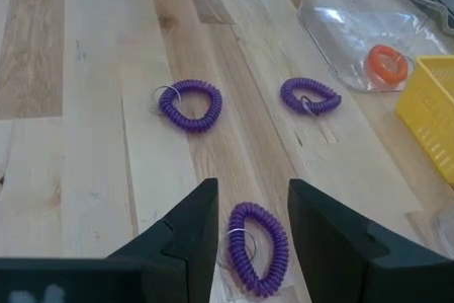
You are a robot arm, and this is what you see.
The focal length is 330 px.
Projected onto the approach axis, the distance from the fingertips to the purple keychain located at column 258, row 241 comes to 3 in.
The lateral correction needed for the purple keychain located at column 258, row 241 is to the right.
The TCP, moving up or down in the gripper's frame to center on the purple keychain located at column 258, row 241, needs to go 3 in down.
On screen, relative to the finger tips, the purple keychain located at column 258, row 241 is lower.
